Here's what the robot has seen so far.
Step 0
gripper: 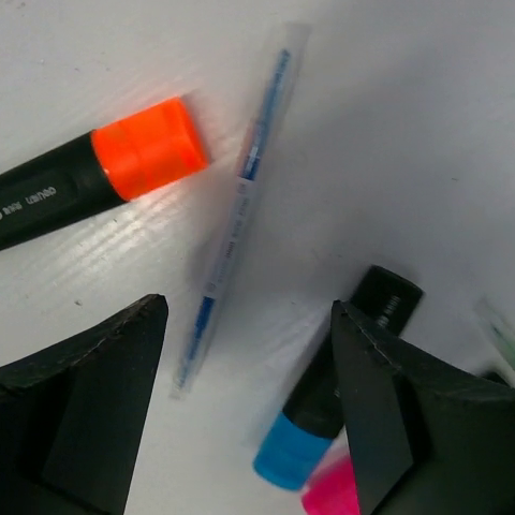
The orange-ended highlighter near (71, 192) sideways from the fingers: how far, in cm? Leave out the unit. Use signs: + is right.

-6.1

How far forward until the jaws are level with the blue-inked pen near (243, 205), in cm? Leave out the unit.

3.6

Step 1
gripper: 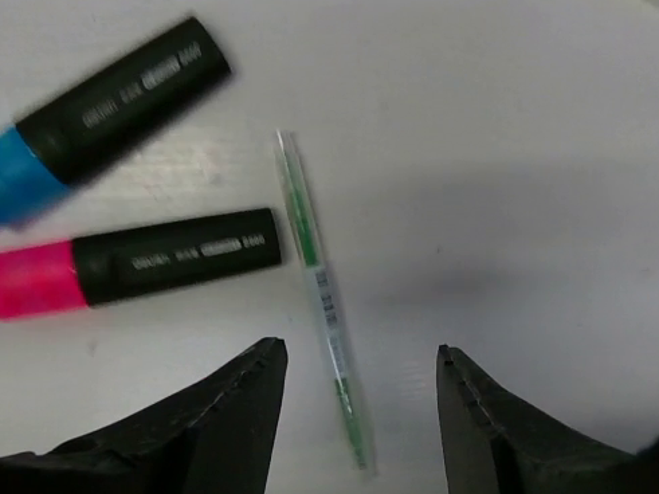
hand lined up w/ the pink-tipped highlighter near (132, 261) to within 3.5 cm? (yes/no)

No.

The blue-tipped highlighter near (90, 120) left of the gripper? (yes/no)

Yes.

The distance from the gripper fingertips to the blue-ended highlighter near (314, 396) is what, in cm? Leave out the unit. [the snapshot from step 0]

5.0

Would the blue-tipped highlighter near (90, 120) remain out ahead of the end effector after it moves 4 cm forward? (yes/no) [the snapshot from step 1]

Yes.

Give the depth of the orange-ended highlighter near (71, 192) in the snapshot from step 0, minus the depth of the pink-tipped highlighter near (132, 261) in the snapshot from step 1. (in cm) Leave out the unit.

-4.3

